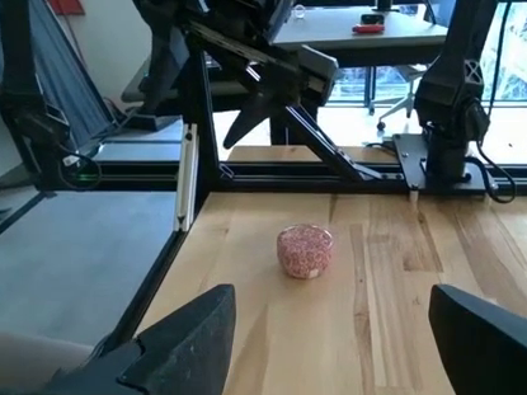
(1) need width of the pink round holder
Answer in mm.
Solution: 58 millimetres
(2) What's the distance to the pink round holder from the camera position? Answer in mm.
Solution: 454 millimetres
